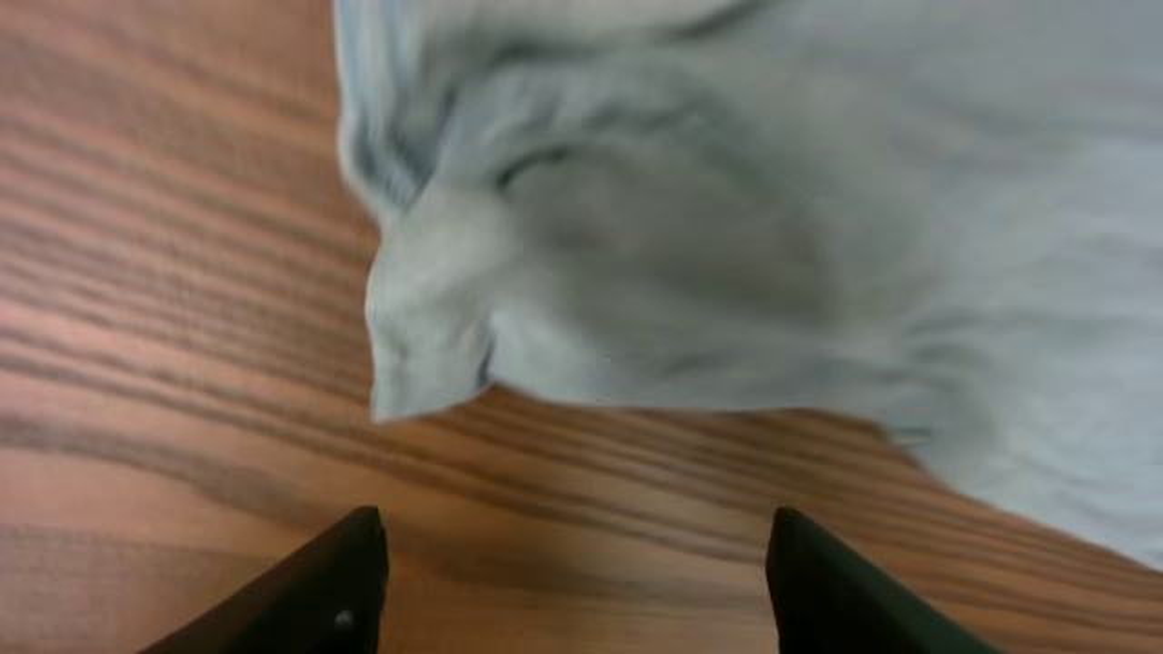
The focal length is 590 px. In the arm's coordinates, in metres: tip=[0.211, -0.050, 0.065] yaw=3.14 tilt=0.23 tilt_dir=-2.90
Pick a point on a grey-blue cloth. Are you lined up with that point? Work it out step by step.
Grey-blue cloth: at (793, 202)
Going straight down, the gripper lands at: (527, 369)
Error right in the image: about 0.078 m
Error up in the image: about 0.036 m
Image right, in the arm's axes = (cos(yaw), sin(yaw)) = (cos(3.14), sin(3.14)) = (-1.000, 0.002)
Image up, in the arm's axes = (-sin(yaw), cos(yaw)) = (-0.002, -1.000)
Move = error right * image right + error up * image up = 0.078 * (-1.000, 0.002) + 0.036 * (-0.002, -1.000) = (-0.078, -0.036) m
Goal = tip + move = (0.211, -0.050) + (-0.078, -0.036) = (0.133, -0.086) m
Length of the move = sqrt((-0.078)^2 + (-0.036)^2) = 0.086 m
Lined up (within 0.02 m)? 0.086 >= 0.02, so no
